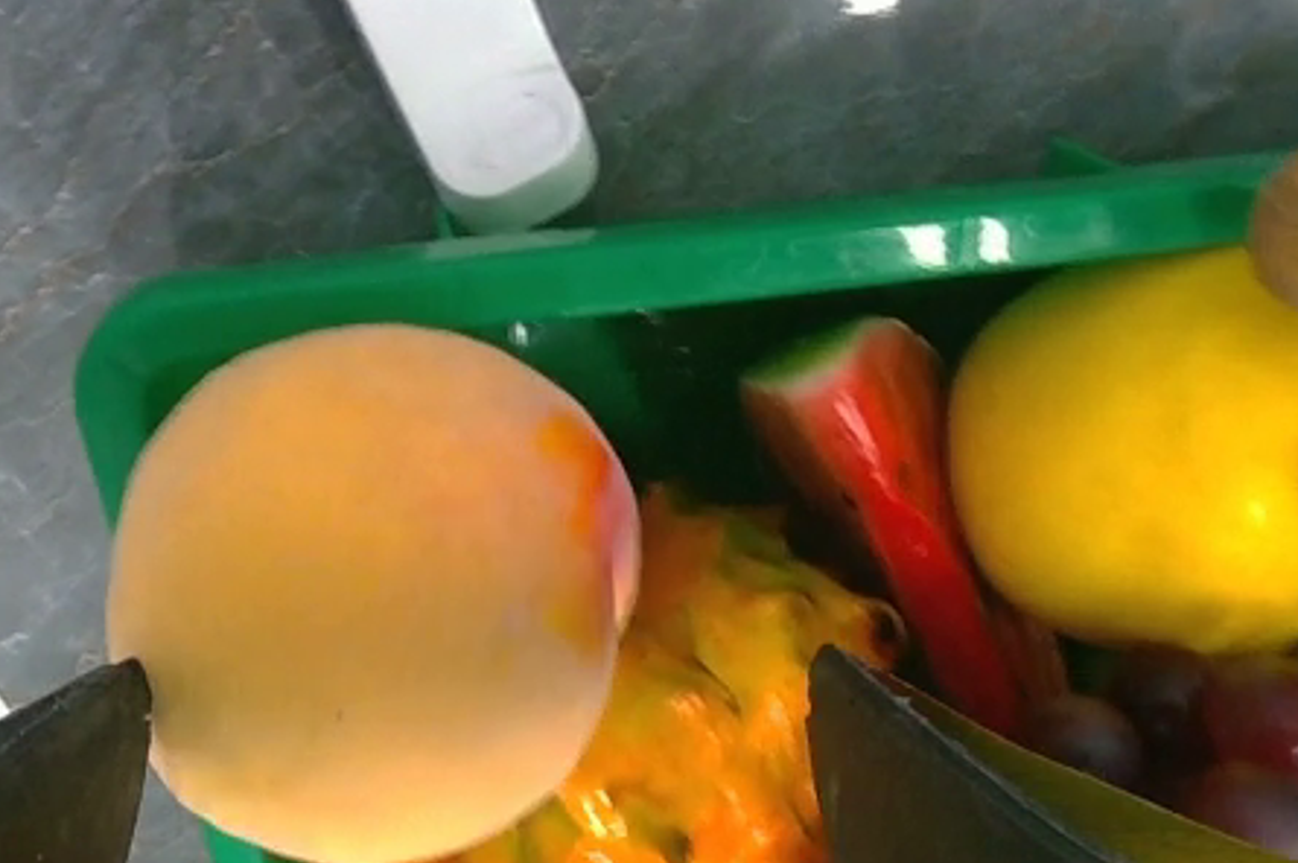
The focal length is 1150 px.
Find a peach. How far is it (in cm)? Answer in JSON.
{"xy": [377, 555], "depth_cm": 13.9}
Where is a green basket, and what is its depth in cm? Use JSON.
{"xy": [689, 293], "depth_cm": 18.1}
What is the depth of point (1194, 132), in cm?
24.1
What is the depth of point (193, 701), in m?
0.146
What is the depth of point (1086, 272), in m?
0.200
